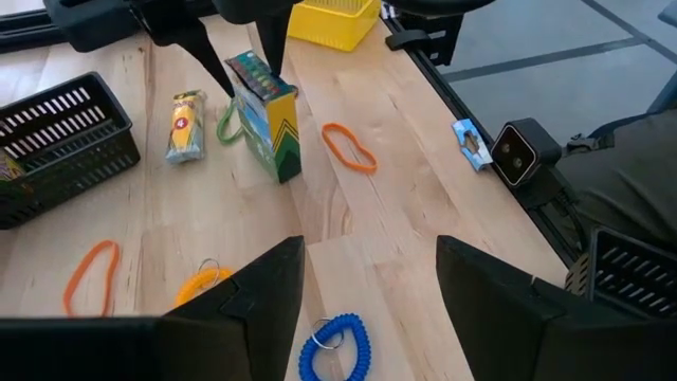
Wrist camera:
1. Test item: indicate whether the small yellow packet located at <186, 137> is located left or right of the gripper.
Left.
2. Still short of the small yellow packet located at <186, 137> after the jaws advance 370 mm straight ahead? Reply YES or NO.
NO.
